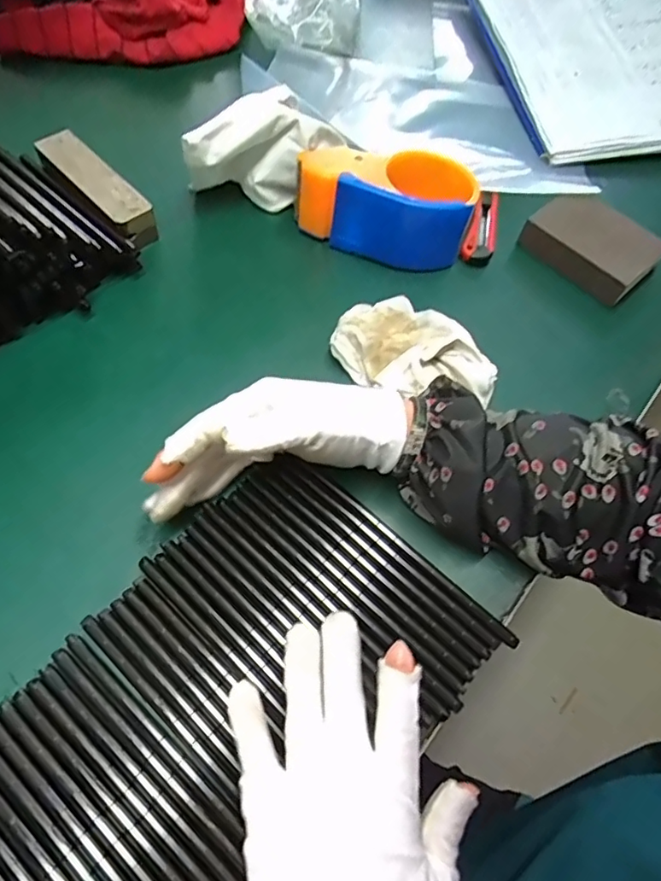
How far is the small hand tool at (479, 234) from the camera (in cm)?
46.6
